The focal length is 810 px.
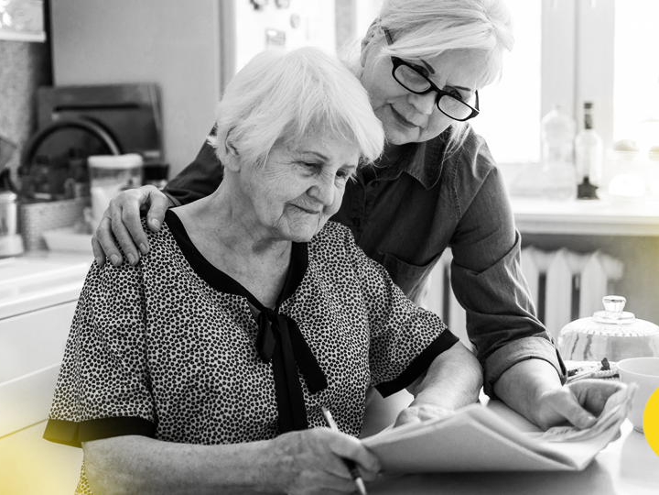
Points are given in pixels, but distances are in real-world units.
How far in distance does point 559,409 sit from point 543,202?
6.46 feet

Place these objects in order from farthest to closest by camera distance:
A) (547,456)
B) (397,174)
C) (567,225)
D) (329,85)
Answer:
(567,225) > (397,174) > (329,85) > (547,456)

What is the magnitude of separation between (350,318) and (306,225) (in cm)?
18

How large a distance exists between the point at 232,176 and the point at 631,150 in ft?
6.49

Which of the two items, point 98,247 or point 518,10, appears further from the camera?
point 518,10

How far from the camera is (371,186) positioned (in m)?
1.53

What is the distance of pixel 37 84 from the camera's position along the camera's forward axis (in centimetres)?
300

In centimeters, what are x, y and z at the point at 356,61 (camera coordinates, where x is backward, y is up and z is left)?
(-139, 32, -5)

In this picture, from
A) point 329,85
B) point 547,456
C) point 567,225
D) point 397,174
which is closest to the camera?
point 547,456

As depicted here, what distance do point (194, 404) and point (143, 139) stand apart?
187 centimetres

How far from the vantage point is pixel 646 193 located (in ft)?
9.61

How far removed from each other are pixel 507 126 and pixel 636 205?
22.8 inches

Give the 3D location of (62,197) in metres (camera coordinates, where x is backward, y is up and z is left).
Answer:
(-2.80, 0.17, 0.93)

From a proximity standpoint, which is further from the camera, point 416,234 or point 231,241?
point 416,234

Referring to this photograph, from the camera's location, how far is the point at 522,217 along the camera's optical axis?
108 inches

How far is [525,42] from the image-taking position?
308 cm

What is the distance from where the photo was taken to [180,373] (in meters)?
1.09

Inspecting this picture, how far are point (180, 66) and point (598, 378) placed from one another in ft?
6.38

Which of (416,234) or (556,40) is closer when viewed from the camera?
(416,234)

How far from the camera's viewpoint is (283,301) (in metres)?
1.20

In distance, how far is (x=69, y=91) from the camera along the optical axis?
2900 mm

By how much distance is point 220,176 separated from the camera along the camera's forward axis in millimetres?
1529

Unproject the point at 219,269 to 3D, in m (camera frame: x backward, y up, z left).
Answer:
(-1.17, -0.03, 0.16)
